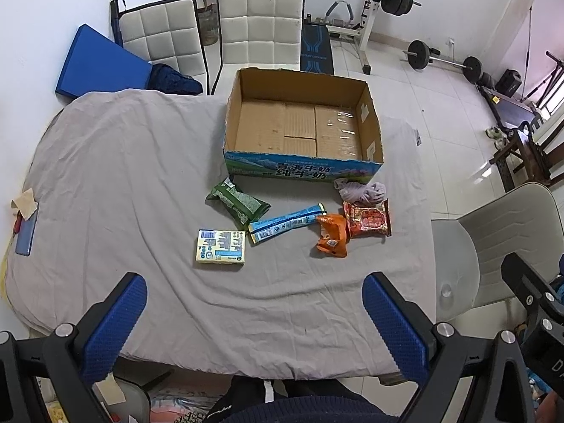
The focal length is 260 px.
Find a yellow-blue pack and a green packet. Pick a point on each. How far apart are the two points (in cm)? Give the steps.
Yellow-blue pack: pixel (221, 247), depth: about 43.2 cm
Green packet: pixel (237, 201), depth: about 46.4 cm
Gap in the image plane: about 8.0 cm
Depth gap = 46.4 - 43.2 = 3.2 cm
Total distance = sqrt(gap in the image plane^2 + depth gap^2) = sqrt(8.0^2 + 3.2^2) = 8.6 cm
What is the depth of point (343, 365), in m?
0.354
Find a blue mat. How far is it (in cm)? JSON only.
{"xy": [101, 63], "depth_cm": 70.3}
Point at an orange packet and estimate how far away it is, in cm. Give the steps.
Position in the image: (332, 236)
Edges: (332, 255), (333, 213)
Apparent size = sqrt((333 - 332)^2 + (255 - 213)^2) = 42 px
True size: about 7.4 cm
Distance from the camera = focal length * true size / apparent size = 260 * 7.4 / 42 = 45.8 cm
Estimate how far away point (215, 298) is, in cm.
40.5
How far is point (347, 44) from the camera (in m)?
1.850
